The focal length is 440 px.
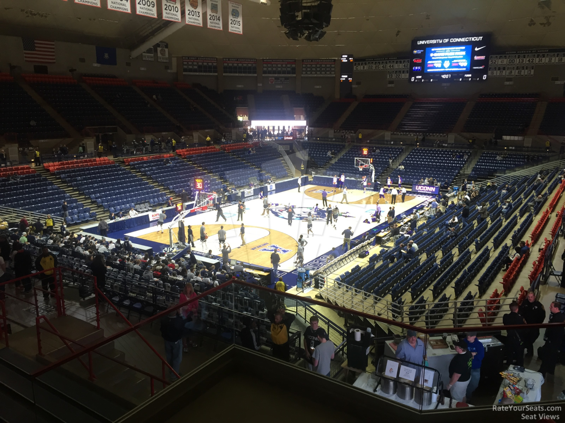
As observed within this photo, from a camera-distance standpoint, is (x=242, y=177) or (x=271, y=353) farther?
(x=242, y=177)

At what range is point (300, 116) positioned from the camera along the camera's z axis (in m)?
46.4

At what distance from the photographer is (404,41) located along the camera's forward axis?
3809cm

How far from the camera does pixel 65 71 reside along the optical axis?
3509cm

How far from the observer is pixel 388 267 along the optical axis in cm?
1509

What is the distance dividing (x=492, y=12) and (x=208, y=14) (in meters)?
20.6

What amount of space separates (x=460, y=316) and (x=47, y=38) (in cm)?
3538

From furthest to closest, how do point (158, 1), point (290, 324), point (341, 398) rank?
point (158, 1) → point (290, 324) → point (341, 398)

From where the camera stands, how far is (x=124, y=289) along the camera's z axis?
1077cm

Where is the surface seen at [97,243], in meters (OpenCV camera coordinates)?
(-7.11, 1.22, 16.80)

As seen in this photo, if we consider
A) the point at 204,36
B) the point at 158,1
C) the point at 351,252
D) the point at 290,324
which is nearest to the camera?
the point at 290,324

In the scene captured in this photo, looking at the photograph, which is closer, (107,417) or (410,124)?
(107,417)

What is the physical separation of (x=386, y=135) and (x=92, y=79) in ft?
88.0

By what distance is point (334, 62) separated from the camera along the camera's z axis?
46625mm

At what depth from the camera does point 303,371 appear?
4484 millimetres

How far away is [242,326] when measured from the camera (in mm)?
5227

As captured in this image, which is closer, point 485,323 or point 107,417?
point 107,417

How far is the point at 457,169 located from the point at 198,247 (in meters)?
23.3

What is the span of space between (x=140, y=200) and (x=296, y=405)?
23501 mm

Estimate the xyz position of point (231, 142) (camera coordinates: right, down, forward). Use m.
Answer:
(-4.59, -6.14, 39.03)

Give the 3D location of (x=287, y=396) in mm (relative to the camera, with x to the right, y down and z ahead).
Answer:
(56, 1888, 4445)

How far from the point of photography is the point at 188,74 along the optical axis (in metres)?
44.5

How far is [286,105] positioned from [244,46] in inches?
319
